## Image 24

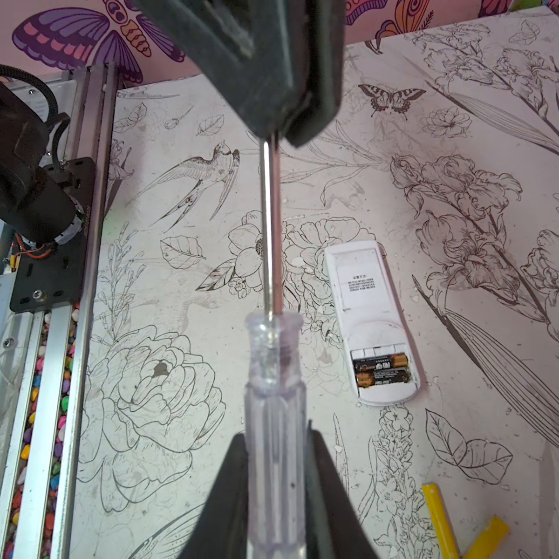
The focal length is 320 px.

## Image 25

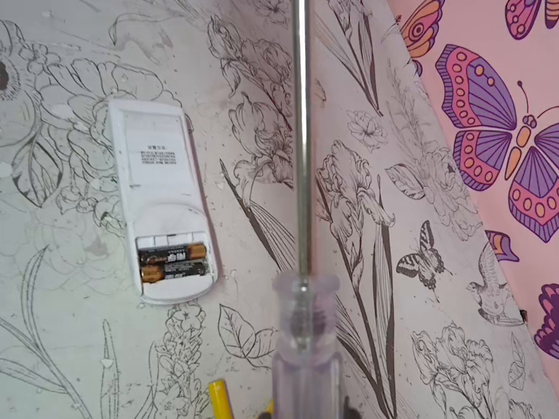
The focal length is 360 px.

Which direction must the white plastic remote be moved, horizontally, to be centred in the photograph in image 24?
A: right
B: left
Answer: B
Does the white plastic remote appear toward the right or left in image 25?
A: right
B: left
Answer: B
